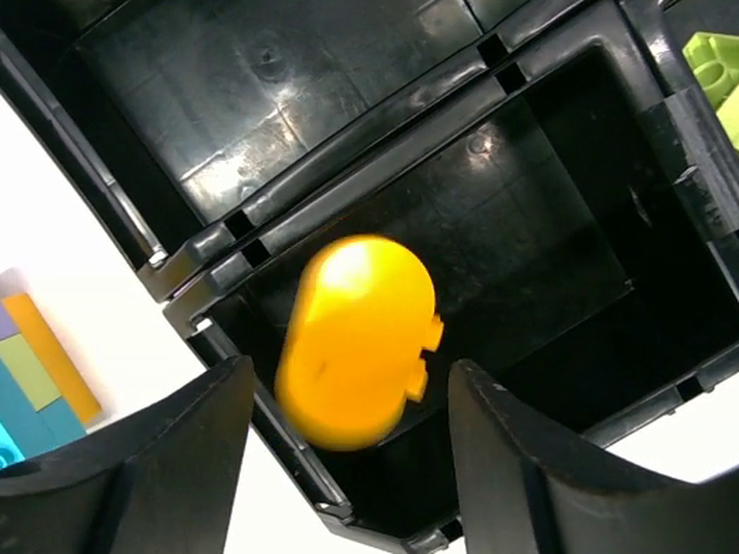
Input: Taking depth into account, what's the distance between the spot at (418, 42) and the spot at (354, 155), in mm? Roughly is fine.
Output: 94
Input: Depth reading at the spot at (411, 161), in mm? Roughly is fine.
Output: 161
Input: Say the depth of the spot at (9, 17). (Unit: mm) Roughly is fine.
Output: 191
